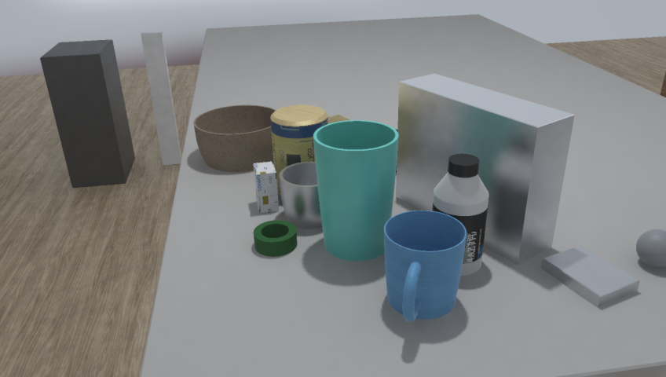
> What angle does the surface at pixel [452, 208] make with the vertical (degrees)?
0 deg
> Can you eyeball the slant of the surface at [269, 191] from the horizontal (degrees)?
90 deg
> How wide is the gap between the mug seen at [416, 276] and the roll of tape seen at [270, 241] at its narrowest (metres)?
0.125 m
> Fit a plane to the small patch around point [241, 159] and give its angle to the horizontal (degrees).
80 deg
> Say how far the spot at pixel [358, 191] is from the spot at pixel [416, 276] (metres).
0.127 m
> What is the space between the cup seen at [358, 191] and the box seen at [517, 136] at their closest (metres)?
0.067 m
